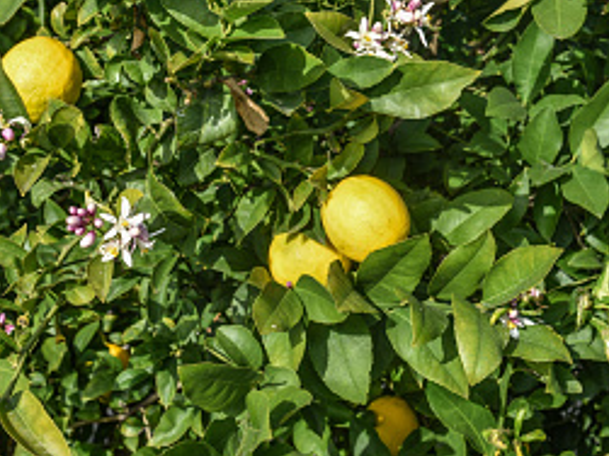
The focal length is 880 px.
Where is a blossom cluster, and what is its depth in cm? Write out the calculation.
Pixel: (391, 30)
Endpoints: (355, 49), (430, 8)
Apparent size = √((430 - 355)² + (49 - 8)²) = 85 px
Actual size ≈ 6.5 cm
Depth = focal length × actual size / apparent size = 880 × 6.5 / 85 = 67.3 cm
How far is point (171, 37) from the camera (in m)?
0.645
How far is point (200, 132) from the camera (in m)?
0.630
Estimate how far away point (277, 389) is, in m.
0.654
